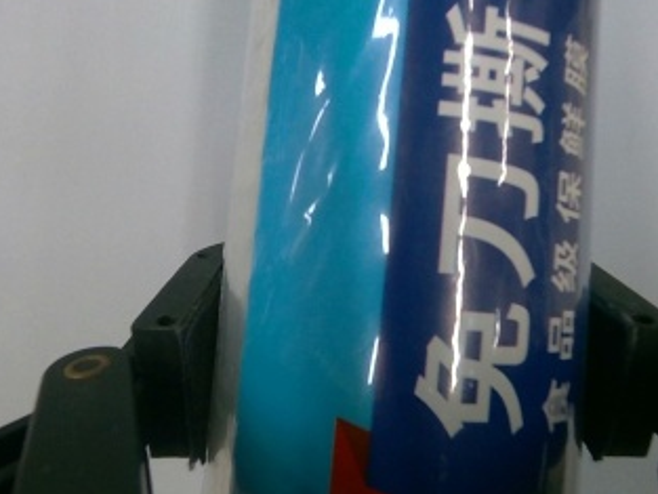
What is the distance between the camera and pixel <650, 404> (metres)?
It's roughly 0.070 metres from the lens.
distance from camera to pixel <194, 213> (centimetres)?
Depth: 11.5 centimetres.
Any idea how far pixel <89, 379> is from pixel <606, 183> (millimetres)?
I'd say 111 millimetres.
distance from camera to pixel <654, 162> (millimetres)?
Around 103 millimetres.
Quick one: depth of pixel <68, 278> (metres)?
Estimated at 0.118 metres.
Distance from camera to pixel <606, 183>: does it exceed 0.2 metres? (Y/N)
N
